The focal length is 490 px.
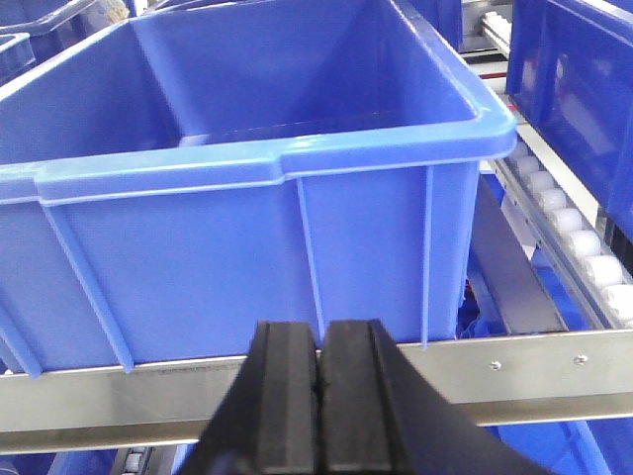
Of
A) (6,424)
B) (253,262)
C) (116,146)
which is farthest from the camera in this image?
(116,146)

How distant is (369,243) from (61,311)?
197 mm

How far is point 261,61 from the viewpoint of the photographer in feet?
2.178

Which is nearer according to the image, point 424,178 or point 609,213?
point 424,178

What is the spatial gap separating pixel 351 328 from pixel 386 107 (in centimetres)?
54.4

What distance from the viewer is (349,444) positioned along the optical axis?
7.4 cm

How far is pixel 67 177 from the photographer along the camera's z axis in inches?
9.60

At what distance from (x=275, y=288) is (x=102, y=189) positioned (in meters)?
0.113

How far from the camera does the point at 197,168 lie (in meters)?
0.240

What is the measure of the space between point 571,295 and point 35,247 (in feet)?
1.375

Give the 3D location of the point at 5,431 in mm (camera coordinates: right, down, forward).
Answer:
(-225, 153, 356)

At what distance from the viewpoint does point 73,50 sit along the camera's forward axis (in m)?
0.499

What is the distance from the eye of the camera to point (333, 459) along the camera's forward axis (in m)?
0.071

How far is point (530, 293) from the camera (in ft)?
1.156

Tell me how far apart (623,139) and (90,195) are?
0.397 meters

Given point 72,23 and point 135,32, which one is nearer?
point 135,32

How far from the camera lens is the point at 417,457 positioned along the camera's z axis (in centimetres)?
6.6

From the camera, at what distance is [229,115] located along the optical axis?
0.705 metres

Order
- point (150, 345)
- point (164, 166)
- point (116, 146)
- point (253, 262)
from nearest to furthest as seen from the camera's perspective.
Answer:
1. point (164, 166)
2. point (253, 262)
3. point (150, 345)
4. point (116, 146)

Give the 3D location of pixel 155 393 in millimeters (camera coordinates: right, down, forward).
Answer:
(-112, 121, 346)

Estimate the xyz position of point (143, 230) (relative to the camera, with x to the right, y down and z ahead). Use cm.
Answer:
(-9.5, 0.5, 27.1)

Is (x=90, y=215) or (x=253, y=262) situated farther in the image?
(x=253, y=262)

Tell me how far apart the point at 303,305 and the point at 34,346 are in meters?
0.183
